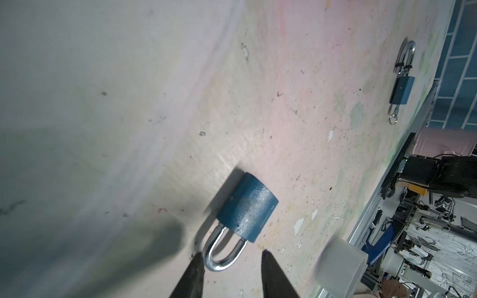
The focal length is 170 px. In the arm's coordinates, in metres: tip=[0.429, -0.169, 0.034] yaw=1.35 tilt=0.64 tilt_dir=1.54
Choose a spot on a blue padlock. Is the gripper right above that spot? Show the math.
Blue padlock: at (246, 211)
Going straight down, the gripper lands at: (215, 240)
Error right in the image ≈ 0.019 m
Error up in the image ≈ 0.017 m
Image right, in the arm's axes = (cos(yaw), sin(yaw)) = (cos(1.35), sin(1.35)) = (0.219, 0.976)
Image up, in the arm's axes = (-sin(yaw), cos(yaw)) = (-0.976, 0.219)
Move = error right · image right + error up · image up = 0.019 · (0.219, 0.976) + 0.017 · (-0.976, 0.219) = (-0.012, 0.022) m
New position = tip + move = (0.429, -0.169) + (-0.012, 0.022) = (0.417, -0.147) m
Distance to move = √((-0.012)² + 0.022²) = 0.025 m
Lined up (within 0.02 m)? 0.025 ≥ 0.02, so no
